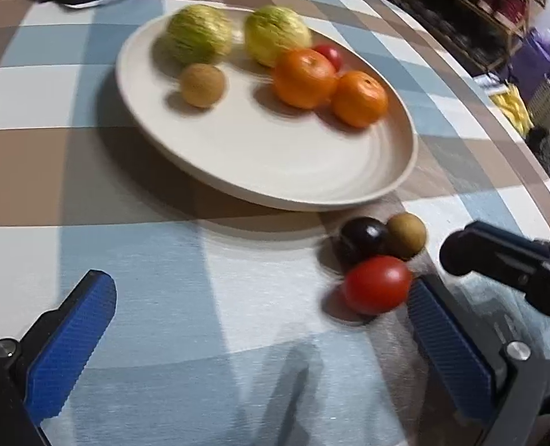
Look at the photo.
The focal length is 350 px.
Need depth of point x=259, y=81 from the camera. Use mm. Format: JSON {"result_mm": 235}
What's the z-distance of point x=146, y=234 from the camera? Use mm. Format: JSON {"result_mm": 151}
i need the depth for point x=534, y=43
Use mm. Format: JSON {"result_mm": 977}
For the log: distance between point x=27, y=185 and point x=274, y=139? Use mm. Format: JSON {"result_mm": 143}
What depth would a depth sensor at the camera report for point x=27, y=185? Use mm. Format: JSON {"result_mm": 140}
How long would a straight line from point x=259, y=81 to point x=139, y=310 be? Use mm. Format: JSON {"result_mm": 176}
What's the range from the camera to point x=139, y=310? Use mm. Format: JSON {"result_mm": 132}
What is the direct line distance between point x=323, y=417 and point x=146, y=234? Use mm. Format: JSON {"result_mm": 111}
